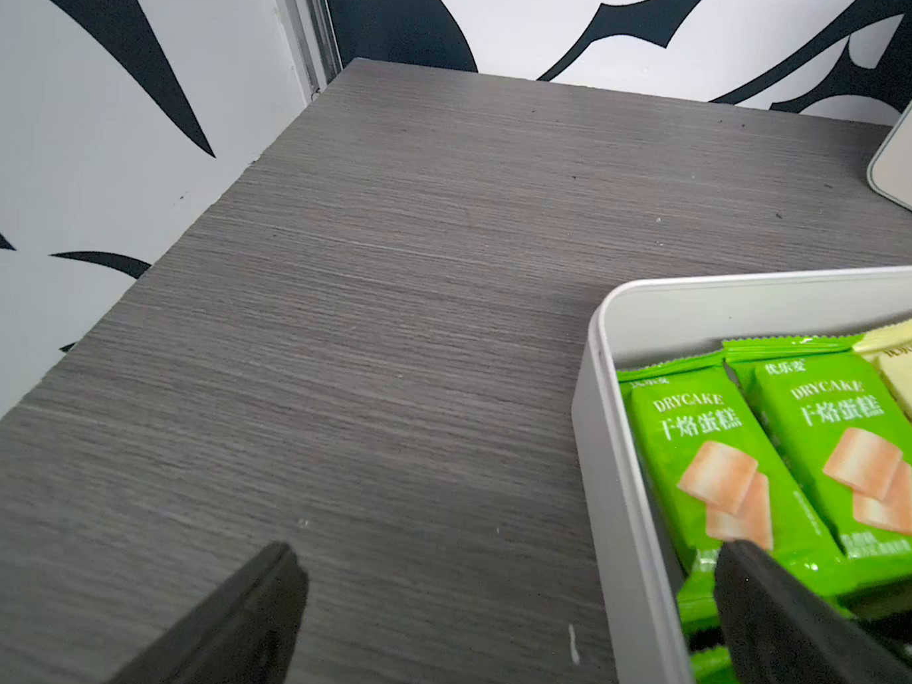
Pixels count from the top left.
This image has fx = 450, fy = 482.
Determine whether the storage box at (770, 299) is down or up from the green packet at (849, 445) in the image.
up
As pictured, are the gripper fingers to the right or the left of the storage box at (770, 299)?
left
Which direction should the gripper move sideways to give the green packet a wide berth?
left
